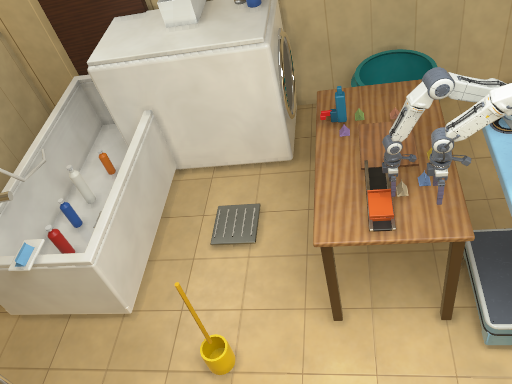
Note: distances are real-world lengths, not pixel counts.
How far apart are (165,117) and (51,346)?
5.235ft

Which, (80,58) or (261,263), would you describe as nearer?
(261,263)

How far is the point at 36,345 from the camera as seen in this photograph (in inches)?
110.38

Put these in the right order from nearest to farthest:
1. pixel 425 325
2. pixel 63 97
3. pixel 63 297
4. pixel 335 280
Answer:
pixel 335 280 → pixel 425 325 → pixel 63 297 → pixel 63 97

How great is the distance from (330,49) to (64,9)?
1.930 m

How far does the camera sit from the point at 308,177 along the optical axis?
3.288 m

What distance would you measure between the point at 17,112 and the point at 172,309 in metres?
2.170

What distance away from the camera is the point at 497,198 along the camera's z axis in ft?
9.329

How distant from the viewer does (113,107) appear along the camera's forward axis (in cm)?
322.1

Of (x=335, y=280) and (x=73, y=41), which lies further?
(x=73, y=41)

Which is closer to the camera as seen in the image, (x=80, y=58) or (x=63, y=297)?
(x=63, y=297)

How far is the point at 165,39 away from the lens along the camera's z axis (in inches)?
117.60

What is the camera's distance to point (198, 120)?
127.13 inches

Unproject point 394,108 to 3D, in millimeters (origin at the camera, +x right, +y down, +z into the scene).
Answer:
(712, -429, 2439)

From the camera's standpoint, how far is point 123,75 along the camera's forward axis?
3.019 meters

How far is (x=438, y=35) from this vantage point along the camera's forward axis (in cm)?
331.3

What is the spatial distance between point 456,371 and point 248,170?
1877mm

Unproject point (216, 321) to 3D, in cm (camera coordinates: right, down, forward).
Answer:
(-22.2, 72.8, 266.6)

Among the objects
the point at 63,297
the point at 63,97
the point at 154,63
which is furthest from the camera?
the point at 63,97

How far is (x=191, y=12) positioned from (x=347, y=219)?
1.766m

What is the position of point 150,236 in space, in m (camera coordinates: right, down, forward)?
(-0.680, 0.287, 3.059)

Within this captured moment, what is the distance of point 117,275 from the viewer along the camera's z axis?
8.609ft

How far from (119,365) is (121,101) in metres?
1.667
